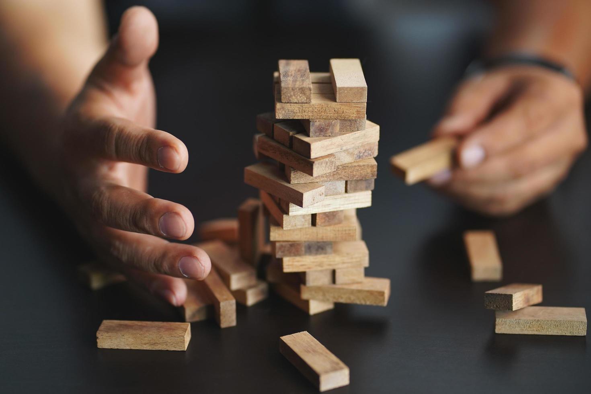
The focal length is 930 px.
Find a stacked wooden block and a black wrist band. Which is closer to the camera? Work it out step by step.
Stacked wooden block: pixel (319, 185), depth ~ 42.2 cm
Black wrist band: pixel (517, 61), depth ~ 63.0 cm
Comparison: 42.2 < 63.0
Closer: stacked wooden block
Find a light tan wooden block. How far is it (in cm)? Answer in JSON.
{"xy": [143, 335], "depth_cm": 42.1}
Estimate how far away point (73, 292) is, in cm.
47.5
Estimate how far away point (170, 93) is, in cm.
75.7
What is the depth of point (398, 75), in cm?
80.0
